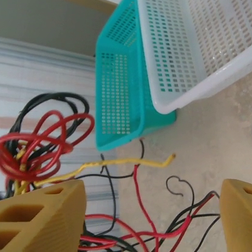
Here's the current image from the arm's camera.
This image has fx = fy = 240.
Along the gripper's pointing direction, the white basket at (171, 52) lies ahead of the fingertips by 398 millimetres.
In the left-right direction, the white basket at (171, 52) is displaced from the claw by 33 millimetres right.
